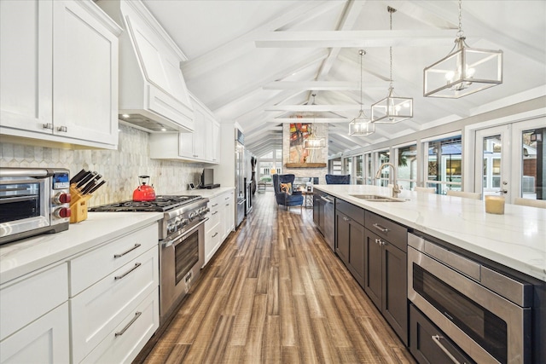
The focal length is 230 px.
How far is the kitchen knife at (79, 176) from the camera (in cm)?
146.7
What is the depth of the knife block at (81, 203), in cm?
138.5
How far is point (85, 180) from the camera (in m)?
1.47
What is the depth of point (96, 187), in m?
1.50
